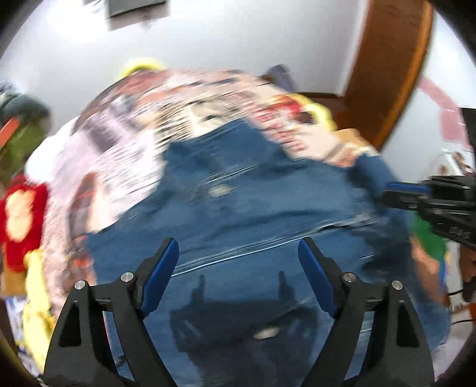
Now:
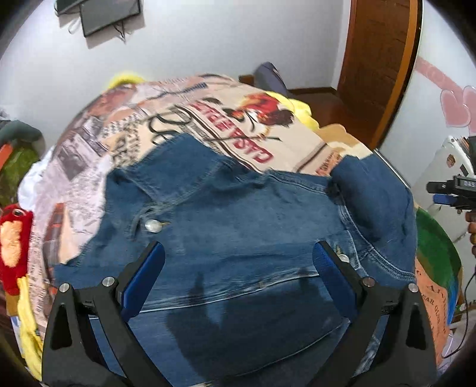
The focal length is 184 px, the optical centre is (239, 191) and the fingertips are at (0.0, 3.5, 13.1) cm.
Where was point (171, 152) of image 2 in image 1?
[235, 131]
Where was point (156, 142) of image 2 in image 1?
[205, 123]
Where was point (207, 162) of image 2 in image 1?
[265, 142]
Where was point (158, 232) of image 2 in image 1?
[222, 196]
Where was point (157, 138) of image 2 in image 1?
[204, 120]
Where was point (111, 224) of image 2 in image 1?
[172, 188]
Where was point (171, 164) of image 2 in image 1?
[236, 140]
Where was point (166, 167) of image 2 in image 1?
[231, 142]
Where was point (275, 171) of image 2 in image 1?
[310, 158]
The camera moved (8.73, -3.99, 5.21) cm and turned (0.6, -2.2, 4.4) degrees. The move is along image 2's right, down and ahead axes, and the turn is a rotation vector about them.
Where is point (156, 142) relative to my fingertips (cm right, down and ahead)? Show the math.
Match in image 1: (205, 123)
Lens distortion: too large to triangulate
Depth by eye ≈ 29.5 cm
Right of the camera ≈ -14.6 cm
Down from the camera ≈ -8.8 cm
From the fingertips = (right, down, depth) - fingertips = (-14.6, -8.8, 29.5) - (0.0, 3.5, 13.1) = (-14.6, -12.3, 16.4) cm
Would closing now pinch that exact spot? no
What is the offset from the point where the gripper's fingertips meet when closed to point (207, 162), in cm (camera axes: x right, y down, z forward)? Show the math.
Match in image 1: (265, 142)
Lens distortion: small
Without the rotation = (265, 142) rotated by (-0.6, 2.2, -4.4) degrees = (268, 142)
Disparity in x = 268 - 207 = 61 px
Pixels from centre = 268 - 239 = 29 px
Depth = (focal length · move right - pixels from centre · move ahead) / disparity = (184 · 8.73 - 29 · 5.21) / 61 = (1606.32 - 151.09) / 61 = 1455.23 / 61 = 23.9 cm
Right of the camera = (x - centre x) · depth / focal length = (207 - 239) · 23.9 / 184 = -4.2 cm
Down from the camera = (y - centre y) · depth / focal length = (162 - 191) · 23.9 / 184 = -3.8 cm
From the fingertips = (right, down, depth) - fingertips = (-4.2, -3.8, 23.9) - (0.0, 3.5, 13.1) = (-4.2, -7.3, 10.8) cm
Would closing now pinch that exact spot? no
